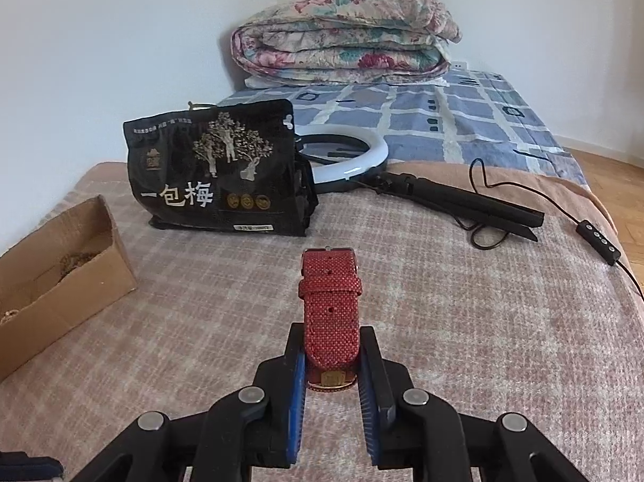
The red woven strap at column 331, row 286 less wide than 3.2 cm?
Yes

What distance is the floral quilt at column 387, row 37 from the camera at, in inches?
Close to 33.4 in.

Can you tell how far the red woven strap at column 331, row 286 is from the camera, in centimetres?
The camera is 11.1 cm from the red woven strap at column 331, row 286.

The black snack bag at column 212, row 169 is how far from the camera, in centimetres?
It's 34.9 cm away.

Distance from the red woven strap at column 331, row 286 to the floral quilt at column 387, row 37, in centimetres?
Close to 100.8 cm.

